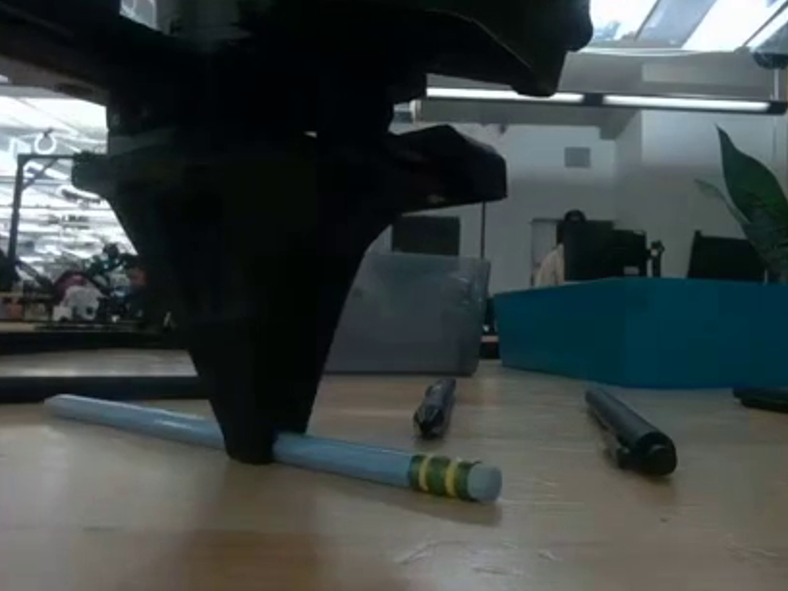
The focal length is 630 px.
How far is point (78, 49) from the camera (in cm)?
9.6
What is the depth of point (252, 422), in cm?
15.5
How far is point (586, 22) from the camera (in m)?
0.16
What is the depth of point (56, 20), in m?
0.09
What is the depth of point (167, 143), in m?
0.13
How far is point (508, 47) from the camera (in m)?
0.12
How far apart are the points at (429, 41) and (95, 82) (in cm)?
6.9
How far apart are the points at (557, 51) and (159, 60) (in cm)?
8.7
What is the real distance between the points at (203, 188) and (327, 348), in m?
0.05
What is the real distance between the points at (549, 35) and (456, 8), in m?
0.03
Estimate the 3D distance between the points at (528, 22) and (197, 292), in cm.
10.0
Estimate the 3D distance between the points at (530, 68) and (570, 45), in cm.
2.1
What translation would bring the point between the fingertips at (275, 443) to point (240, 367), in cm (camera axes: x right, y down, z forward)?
-0.6, -2.1, -0.8
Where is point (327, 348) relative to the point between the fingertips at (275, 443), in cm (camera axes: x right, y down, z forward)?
1.2, -2.3, 0.7
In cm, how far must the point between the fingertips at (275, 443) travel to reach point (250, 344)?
2.9
